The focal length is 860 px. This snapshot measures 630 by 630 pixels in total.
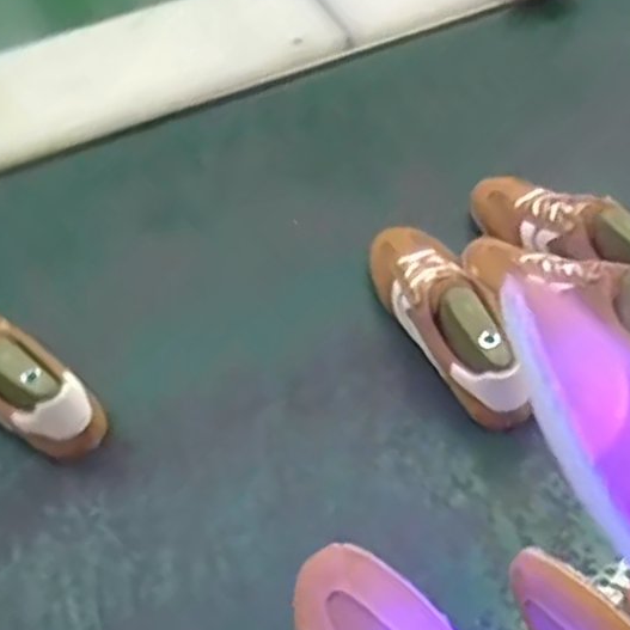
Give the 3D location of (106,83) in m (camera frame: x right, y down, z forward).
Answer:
(-0.280, -0.314, 1.201)

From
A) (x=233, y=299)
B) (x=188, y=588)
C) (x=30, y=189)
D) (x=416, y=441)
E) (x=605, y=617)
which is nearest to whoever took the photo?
(x=605, y=617)

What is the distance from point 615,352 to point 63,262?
0.776m

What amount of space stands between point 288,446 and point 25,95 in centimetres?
69.8

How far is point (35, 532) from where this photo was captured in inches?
30.30

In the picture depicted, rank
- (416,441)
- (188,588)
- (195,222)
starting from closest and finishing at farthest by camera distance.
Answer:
(188,588), (416,441), (195,222)

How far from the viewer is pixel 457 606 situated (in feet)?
2.141

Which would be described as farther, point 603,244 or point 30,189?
point 30,189

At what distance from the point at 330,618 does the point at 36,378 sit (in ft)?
1.409

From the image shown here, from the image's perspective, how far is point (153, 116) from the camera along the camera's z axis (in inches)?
46.19

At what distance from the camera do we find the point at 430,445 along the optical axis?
30.01 inches

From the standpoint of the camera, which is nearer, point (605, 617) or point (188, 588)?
point (605, 617)

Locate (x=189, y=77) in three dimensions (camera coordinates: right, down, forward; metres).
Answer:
(-0.166, -0.317, 1.175)

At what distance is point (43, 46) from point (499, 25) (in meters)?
0.655

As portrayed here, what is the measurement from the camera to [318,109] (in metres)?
1.144

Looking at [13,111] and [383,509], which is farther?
[13,111]

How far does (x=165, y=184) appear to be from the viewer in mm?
1086

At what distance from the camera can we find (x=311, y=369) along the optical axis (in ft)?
2.802

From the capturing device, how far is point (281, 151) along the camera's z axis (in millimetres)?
1096

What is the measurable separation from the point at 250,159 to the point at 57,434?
1.496 feet

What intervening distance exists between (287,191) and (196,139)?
17.0 cm

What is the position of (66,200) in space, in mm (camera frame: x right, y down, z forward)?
(-307, -142, 1102)

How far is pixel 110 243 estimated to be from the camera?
1.033 meters
